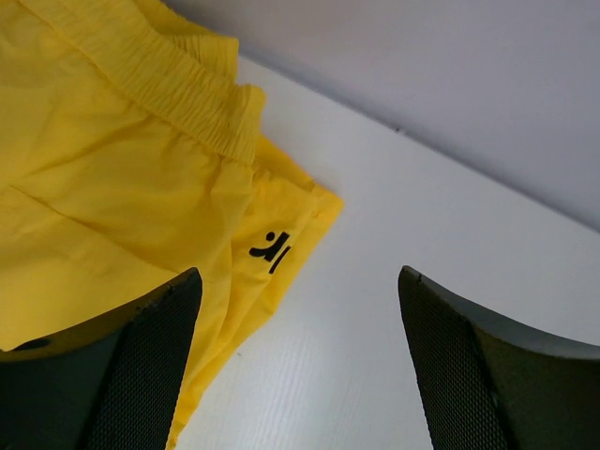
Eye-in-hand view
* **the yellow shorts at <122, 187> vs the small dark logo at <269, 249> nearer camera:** The yellow shorts
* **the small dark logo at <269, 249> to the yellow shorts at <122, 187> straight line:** 10.6 cm
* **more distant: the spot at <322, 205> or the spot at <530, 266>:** The spot at <530, 266>
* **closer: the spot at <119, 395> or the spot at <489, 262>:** The spot at <119, 395>
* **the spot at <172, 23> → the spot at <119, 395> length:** 24.2 cm
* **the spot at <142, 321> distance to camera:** 9.4 cm
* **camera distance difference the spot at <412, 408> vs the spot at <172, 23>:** 10.1 cm
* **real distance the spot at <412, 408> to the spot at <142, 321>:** 32.7 cm
